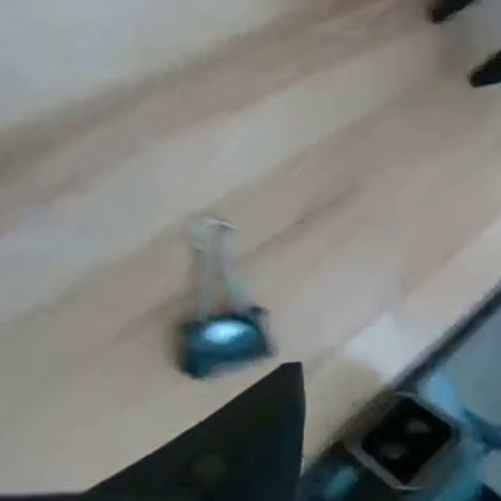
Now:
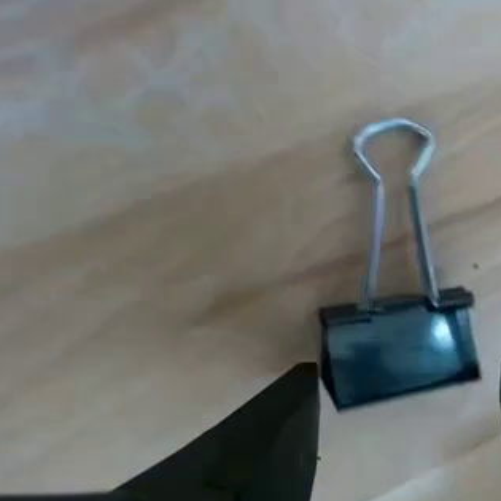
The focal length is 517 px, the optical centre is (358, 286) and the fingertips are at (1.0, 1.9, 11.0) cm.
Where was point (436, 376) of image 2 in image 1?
[251, 352]
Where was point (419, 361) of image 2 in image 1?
[238, 346]
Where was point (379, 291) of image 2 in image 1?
[214, 309]
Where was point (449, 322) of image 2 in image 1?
[250, 324]
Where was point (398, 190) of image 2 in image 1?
[214, 254]
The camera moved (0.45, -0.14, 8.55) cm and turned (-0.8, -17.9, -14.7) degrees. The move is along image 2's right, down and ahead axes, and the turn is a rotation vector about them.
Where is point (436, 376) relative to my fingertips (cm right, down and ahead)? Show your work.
Same point in image 1: (251, 352)
Lens distortion: small
With the camera's turn undone = (251, 352) rotated by (0.8, 17.9, 14.7) degrees = (400, 335)
Disparity in y = 335 - 376 = -41 px
Pixels from centre = 335 - 286 = 49 px
Depth = (focal length · move down - pixels from centre · move ahead) / disparity = (517 · (-0.14) - 49 · 8.55) / (-41) = (-72.38 - 418.95) / (-41) = -491.33 / (-41) = 12.0 cm
Right of the camera = (x - centre x) · depth / focal length = (436 - 358) · 12.0 / 517 = 1.8 cm
Down from the camera = (y - centre y) · depth / focal length = (376 - 286) · 12.0 / 517 = 2.1 cm
Offset = (right, down, depth) - fingertips = (1.8, 2.1, 12.0) - (1.0, 1.9, 11.0) = (0.8, 0.2, 1.0) cm
Would the fingertips close on that exact spot? maybe
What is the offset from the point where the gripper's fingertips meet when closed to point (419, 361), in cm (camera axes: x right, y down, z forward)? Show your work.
Same point in image 1: (238, 346)
Lens distortion: small
With the camera's turn undone = (238, 346) rotated by (0.8, 17.9, 14.7) degrees = (390, 326)
Disparity in y = 326 - 361 = -35 px
Pixels from centre = 326 - 286 = 40 px
Depth = (focal length · move down - pixels from centre · move ahead) / disparity = (517 · (-0.14) - 40 · 8.55) / (-35) = (-72.38 - 342) / (-35) = -414.38 / (-35) = 11.8 cm
Right of the camera = (x - centre x) · depth / focal length = (419 - 358) · 11.8 / 517 = 1.4 cm
Down from the camera = (y - centre y) · depth / focal length = (361 - 286) · 11.8 / 517 = 1.7 cm
Offset = (right, down, depth) - fingertips = (1.4, 1.7, 11.8) - (1.0, 1.9, 11.0) = (0.4, -0.2, 0.8) cm
Would the fingertips close on that exact spot? maybe
